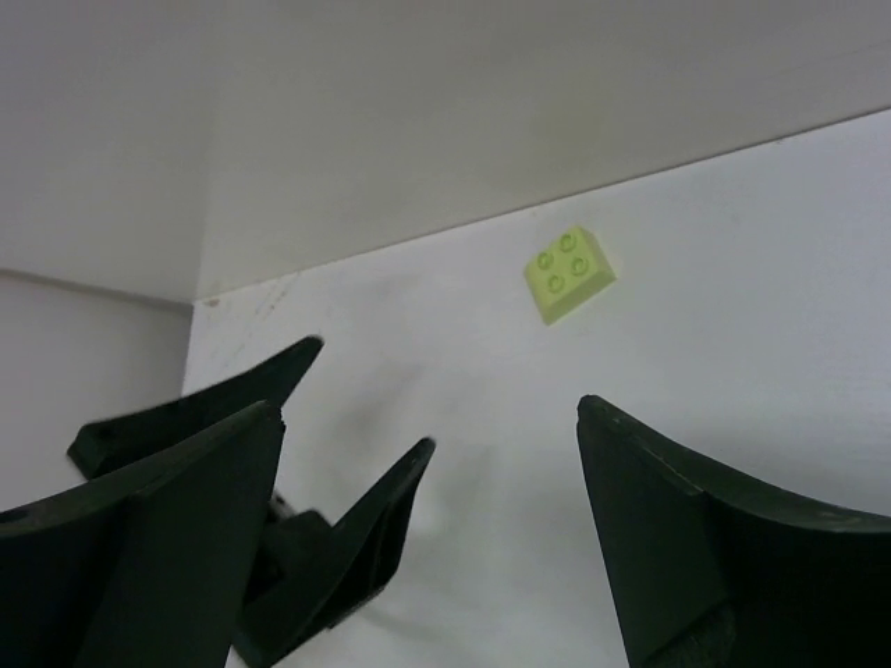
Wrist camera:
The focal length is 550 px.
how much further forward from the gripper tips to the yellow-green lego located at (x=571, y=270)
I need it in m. 0.127 m forward.
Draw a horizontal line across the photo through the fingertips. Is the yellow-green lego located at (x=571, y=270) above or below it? The yellow-green lego located at (x=571, y=270) appears above the fingertips in the photo.
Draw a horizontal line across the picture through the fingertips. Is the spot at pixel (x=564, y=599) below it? Yes.
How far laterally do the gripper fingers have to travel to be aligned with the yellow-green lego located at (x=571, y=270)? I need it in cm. Just about 6.9 cm right.
